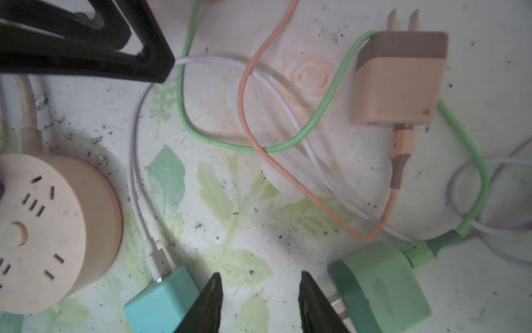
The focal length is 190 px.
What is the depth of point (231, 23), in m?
0.14
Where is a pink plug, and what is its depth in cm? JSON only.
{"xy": [399, 80], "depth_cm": 10.4}
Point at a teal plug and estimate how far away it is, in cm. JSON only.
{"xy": [161, 300], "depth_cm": 12.0}
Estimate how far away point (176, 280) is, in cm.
12.8
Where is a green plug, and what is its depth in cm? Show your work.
Pixel: (380, 288)
Endpoints: (346, 307), (414, 274)
Size in the image = sqrt((414 - 346)**2 + (307 - 274)**2) = 76 px
Real size ~ 4.4 cm
Distance from the camera = focal length * real size / size in the image = 190 * 4.4 / 76 = 11.0 cm
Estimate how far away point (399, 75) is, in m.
0.10
